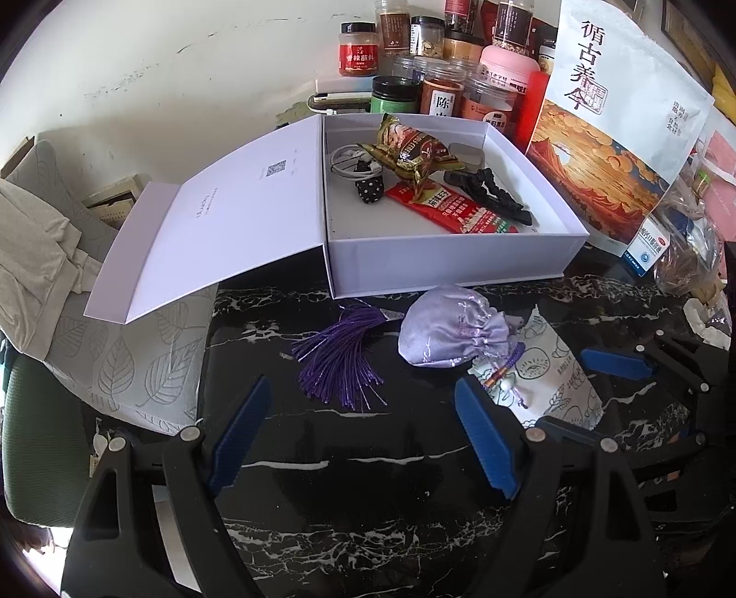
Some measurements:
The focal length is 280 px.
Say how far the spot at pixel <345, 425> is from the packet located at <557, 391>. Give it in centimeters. About 13.2 cm
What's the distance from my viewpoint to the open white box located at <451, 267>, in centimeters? About 20.2 cm
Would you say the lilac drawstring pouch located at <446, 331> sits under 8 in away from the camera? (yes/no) Yes
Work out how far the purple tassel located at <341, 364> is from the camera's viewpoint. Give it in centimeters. About 18.1 cm
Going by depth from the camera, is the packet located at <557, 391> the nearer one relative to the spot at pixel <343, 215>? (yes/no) Yes
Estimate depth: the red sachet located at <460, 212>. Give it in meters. About 0.256 m
